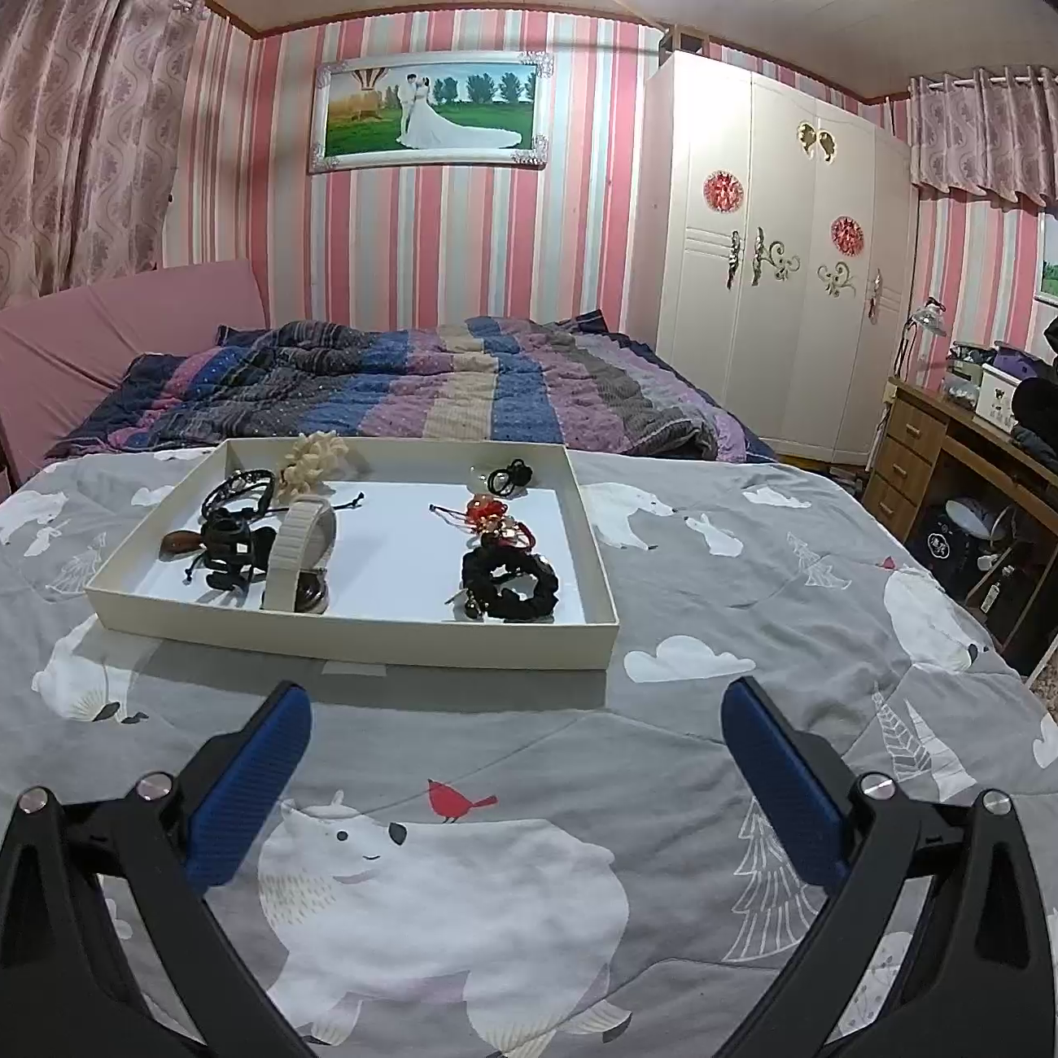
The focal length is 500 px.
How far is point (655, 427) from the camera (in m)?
1.122
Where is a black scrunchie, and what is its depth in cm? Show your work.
Location: (491, 556)
Edges: (462, 575), (558, 581)
Apparent span = √((558 - 462)² + (581 - 575)²) = 96 px
Physical span ≈ 5.8 cm
Depth = focal length · physical span / apparent span = 500 · 5.8 / 96 = 30.2 cm
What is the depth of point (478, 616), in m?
0.292
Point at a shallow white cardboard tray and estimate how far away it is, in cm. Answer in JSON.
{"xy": [396, 560], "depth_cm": 33.8}
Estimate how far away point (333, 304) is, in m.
2.593
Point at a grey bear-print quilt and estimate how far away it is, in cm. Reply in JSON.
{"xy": [518, 865], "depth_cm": 16.9}
